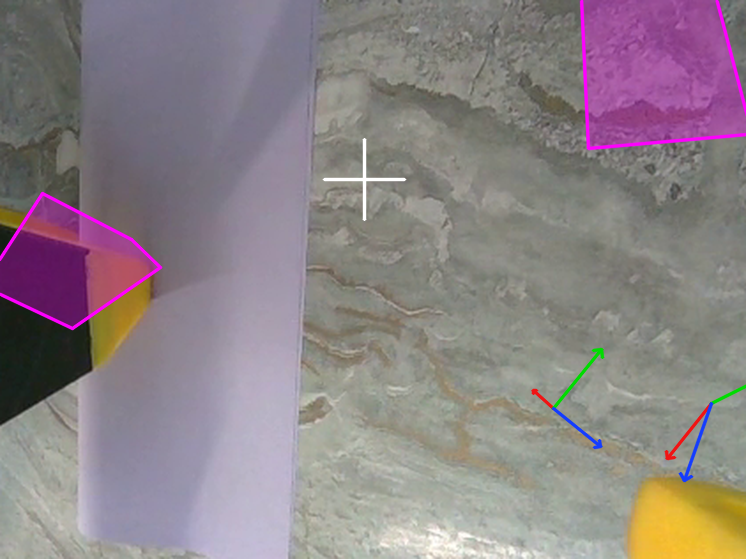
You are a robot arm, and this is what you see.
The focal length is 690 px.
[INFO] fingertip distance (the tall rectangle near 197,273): 0.150 metres
